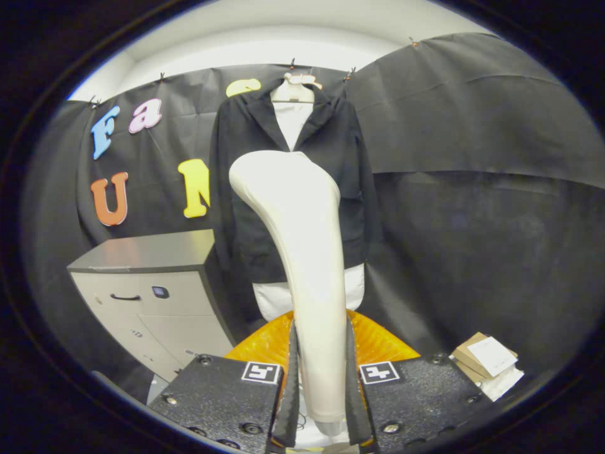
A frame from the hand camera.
[request] Tell me the distance from the viewpoint to the white shirt hem @ (270, 300).
[reply] 464 mm.
[request] The spot at (468, 321): less than 300 mm from camera? Return a boolean.
[reply] False
[request] In this picture, how far from the camera is the black jacket @ (345, 189)?
[reply] 455 mm.
[request] Say how far the black jacket @ (345, 189) is from the white shirt hem @ (270, 300).
[reply] 355 mm.
[request] What's the straight distance from the spot at (362, 87) over to the spot at (375, 135)?
[reply] 355 mm.
[request] Would you say the spot at (322, 103) lies more than 200 mm from where the camera is? Return a boolean.
[reply] True
[request] What's the z-distance of the spot at (449, 171) from the camera?
[reply] 477 mm.
[request] Please determine whether the spot at (215, 212) is closer to the camera than the spot at (431, 210). Return a boolean.
[reply] True
